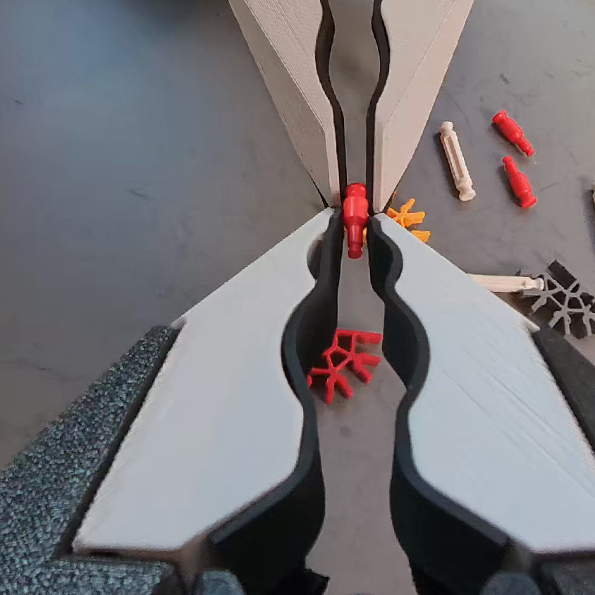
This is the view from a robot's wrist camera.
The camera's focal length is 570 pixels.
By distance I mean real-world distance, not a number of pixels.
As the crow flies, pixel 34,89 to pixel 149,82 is 4.0 centimeters.
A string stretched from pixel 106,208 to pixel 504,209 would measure 14.3 centimeters.
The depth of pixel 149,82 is 21.9 centimeters.
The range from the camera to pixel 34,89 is 21.5 centimeters.
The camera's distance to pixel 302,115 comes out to 14.2 centimeters.
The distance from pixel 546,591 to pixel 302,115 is 11.6 centimeters.
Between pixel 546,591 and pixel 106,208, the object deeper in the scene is pixel 106,208.
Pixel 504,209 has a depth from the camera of 20.8 centimeters.
